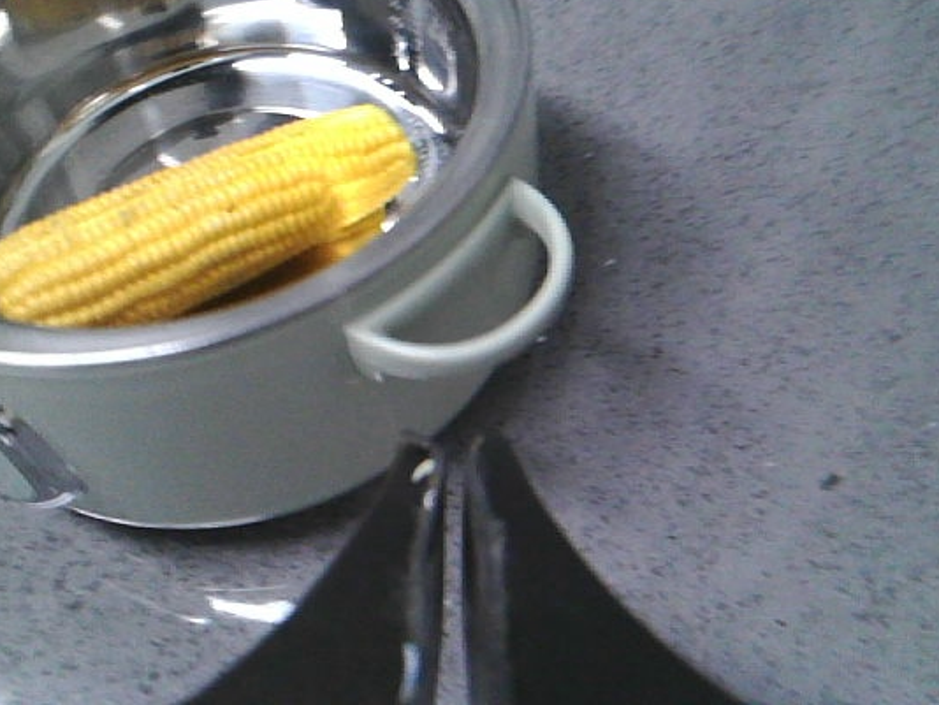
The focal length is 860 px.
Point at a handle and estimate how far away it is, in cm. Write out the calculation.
Position in the image: (378, 354)
Opposite edges: (393, 375), (565, 224)
Size in pixels = √((565 − 393)² + (375 − 224)²) = 229 px
Real size ≈ 6.6 cm
Depth = focal length × real size / size in pixels = 860 × 6.6 / 229 = 24.8 cm
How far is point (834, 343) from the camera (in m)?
0.36
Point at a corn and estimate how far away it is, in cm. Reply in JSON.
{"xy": [145, 252], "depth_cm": 28.0}
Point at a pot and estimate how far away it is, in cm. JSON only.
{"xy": [139, 18], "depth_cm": 37.1}
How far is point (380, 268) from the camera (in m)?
0.23
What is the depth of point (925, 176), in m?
0.42
